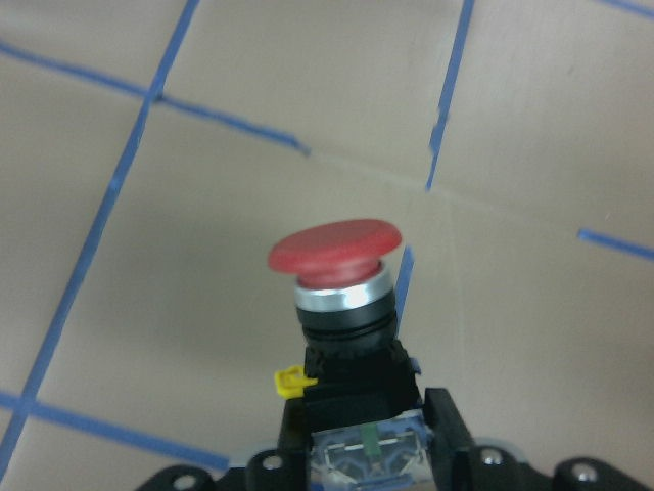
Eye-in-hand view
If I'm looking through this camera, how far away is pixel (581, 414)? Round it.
~37cm.
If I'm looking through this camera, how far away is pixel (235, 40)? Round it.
~41cm.
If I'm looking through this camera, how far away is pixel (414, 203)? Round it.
~40cm.
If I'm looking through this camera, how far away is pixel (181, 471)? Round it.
~11cm.
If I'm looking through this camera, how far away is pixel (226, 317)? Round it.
~36cm.
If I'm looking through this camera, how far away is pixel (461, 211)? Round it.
~40cm.
